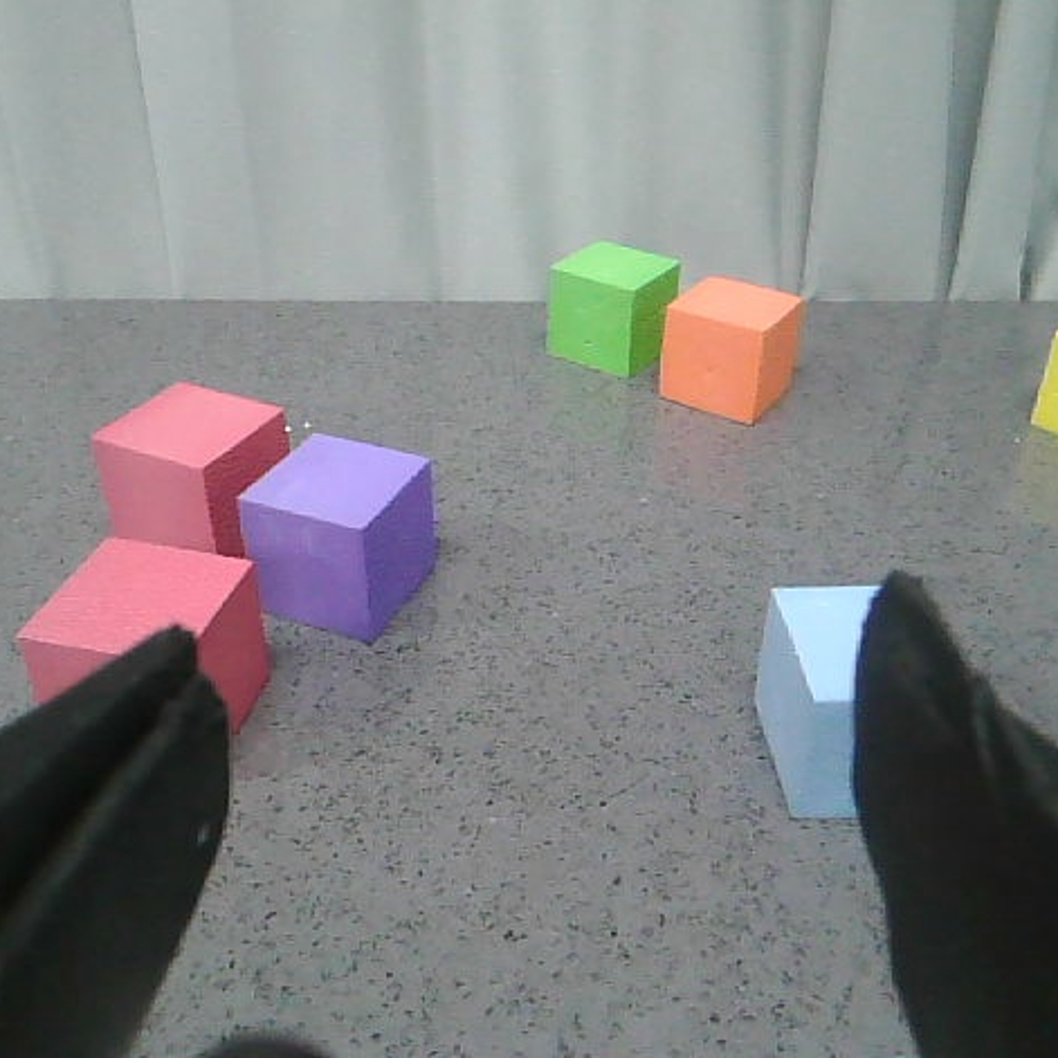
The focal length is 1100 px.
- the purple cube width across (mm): 93
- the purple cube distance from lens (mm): 444
